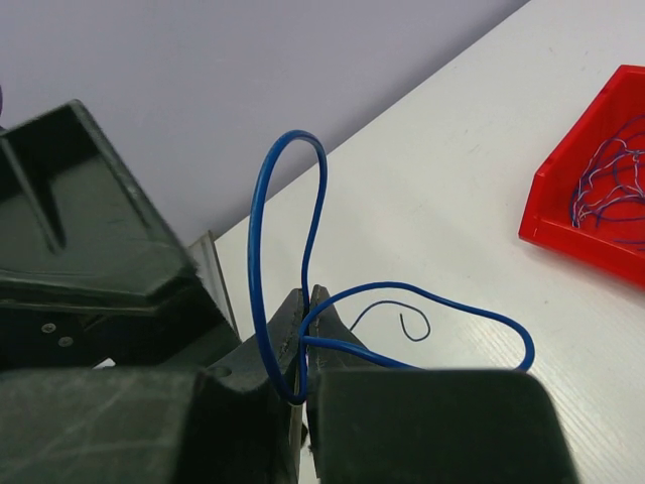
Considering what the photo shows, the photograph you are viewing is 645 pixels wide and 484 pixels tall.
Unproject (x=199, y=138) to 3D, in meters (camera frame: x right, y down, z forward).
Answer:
(-0.188, -0.159, 0.595)

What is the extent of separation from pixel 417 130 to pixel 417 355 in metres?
0.33

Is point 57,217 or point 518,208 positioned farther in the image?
point 518,208

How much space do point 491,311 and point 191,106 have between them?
47.0 centimetres

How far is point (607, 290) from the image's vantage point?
34.8 centimetres

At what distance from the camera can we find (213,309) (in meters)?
0.20

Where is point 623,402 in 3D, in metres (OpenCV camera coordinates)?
(0.229, 0.121, 0.302)

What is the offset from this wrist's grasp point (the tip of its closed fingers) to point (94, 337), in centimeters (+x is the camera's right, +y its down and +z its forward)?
(-9.8, 2.2, 2.7)

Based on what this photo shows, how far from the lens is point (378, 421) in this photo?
1.22 inches

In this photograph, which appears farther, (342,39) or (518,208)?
(342,39)

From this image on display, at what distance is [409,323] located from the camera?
1.390 ft

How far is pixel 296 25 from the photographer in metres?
0.54

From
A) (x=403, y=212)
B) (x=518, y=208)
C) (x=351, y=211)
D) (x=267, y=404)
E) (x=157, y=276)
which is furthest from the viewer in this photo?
(x=351, y=211)

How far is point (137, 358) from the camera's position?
0.19 meters

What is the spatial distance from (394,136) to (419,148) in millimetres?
56

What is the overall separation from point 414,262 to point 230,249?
316 millimetres

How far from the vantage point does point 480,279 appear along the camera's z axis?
411mm

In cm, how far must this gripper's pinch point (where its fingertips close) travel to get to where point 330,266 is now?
37.2

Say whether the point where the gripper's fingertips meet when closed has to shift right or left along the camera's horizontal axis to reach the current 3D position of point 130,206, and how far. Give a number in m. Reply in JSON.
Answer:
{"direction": "left", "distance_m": 0.045}

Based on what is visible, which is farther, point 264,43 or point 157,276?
point 264,43

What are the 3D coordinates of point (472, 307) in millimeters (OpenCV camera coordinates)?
(148, 62, 398)

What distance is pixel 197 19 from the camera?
49.4cm

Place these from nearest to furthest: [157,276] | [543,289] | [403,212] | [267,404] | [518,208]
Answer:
[267,404], [157,276], [543,289], [518,208], [403,212]

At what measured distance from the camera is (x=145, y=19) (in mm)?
476

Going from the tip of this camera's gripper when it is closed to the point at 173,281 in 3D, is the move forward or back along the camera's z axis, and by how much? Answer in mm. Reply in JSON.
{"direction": "back", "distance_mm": 59}

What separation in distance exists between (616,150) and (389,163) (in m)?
0.27

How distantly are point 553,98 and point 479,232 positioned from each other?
0.21 meters
